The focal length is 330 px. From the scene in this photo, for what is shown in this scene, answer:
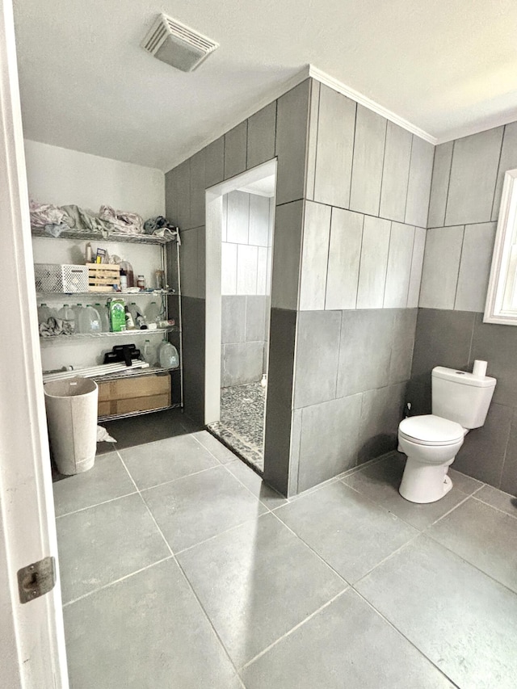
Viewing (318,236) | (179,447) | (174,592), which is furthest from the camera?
(179,447)

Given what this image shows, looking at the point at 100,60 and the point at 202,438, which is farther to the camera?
the point at 202,438

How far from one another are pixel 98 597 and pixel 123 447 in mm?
1261

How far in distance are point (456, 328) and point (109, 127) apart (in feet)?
9.03

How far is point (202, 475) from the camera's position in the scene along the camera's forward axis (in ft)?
7.32

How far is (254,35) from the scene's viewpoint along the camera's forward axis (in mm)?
1405

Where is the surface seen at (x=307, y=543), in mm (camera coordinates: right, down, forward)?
(247, 1004, 1688)

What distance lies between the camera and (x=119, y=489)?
80.8 inches

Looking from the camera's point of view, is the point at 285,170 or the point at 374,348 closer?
the point at 285,170

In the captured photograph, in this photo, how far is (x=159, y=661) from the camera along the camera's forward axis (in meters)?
1.15

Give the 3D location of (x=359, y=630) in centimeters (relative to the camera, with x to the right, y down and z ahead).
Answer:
(38, 109, 128)

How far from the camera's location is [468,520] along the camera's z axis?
188cm

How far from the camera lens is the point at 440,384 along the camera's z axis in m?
2.25

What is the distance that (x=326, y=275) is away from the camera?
73.6 inches

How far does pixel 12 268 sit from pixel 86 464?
7.23 feet

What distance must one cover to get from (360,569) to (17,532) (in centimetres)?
155

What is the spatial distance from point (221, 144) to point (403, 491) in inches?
101

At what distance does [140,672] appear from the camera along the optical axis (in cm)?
112

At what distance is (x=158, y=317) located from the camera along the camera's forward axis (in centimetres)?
333

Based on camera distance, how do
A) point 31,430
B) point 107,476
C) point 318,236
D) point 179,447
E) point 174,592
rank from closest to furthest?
point 31,430 → point 174,592 → point 318,236 → point 107,476 → point 179,447

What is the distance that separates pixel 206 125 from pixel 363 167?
1106 mm

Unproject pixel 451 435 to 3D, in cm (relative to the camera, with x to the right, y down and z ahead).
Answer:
(113, 53, 194)

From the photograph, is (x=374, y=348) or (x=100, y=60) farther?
(x=374, y=348)
